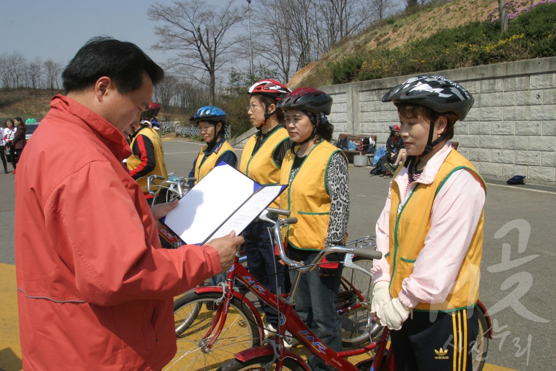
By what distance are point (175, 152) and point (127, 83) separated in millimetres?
20524

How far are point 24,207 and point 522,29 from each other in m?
13.9

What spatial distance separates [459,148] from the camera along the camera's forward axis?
12.3 meters

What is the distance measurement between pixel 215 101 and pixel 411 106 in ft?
111

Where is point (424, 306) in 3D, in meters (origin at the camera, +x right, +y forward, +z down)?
(0.68, 2.04, 0.56)

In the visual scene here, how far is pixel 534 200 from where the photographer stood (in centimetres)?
877

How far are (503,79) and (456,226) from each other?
35.6 feet

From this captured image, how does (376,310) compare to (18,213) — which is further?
(376,310)

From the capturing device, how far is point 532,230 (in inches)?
263

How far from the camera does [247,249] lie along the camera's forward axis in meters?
4.00

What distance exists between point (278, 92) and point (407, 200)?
92.7 inches

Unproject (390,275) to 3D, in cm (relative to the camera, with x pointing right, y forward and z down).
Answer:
(58, 227, 46)

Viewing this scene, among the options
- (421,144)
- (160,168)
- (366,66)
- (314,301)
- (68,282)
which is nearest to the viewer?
(68,282)

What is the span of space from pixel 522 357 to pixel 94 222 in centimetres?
345

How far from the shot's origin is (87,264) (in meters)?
1.39

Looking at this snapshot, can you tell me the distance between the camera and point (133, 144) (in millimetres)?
5441

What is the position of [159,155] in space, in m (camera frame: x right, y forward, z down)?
(-1.49, 5.54, -0.38)

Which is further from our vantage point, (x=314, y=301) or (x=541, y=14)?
(x=541, y=14)

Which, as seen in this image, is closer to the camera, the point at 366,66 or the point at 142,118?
the point at 142,118

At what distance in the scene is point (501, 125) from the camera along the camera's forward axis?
11227mm

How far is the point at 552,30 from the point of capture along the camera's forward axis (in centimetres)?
1138

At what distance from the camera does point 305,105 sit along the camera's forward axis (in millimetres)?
3201

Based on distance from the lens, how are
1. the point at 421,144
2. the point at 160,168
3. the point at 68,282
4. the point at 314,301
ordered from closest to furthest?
the point at 68,282 < the point at 421,144 < the point at 314,301 < the point at 160,168
